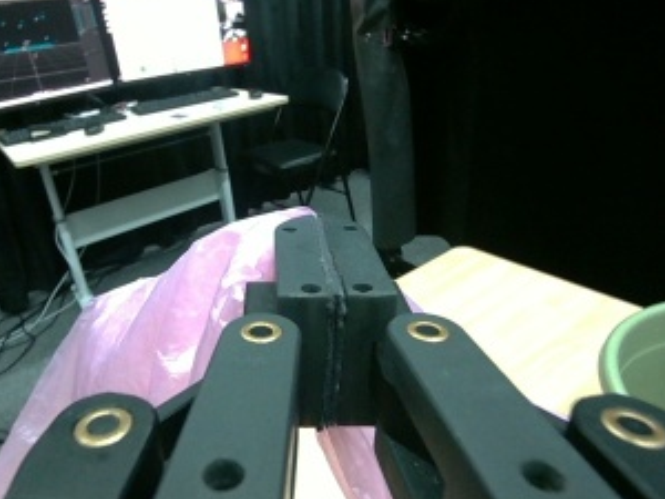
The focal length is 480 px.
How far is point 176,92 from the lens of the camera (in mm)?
2144

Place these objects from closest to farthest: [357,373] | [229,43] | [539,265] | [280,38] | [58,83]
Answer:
[357,373], [539,265], [58,83], [229,43], [280,38]

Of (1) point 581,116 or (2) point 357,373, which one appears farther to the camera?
(1) point 581,116

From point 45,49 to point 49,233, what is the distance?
75.9 centimetres

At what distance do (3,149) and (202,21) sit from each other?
1025 mm

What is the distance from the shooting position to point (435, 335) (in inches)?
3.04

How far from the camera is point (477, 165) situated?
1.587 m

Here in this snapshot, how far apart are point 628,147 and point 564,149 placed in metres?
0.155

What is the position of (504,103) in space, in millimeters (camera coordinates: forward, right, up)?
(1446, 488, 420)

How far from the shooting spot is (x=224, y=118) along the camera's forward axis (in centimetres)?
172.8

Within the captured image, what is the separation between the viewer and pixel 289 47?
2591 mm

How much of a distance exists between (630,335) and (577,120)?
43.60 inches

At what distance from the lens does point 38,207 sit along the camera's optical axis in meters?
1.924

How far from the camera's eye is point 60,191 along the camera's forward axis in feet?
6.324

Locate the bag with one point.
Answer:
[162, 329]

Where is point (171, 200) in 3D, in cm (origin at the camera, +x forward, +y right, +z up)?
(217.4, -75.0, 22.7)

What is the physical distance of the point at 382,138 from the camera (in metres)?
1.713

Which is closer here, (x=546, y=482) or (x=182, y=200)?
(x=546, y=482)
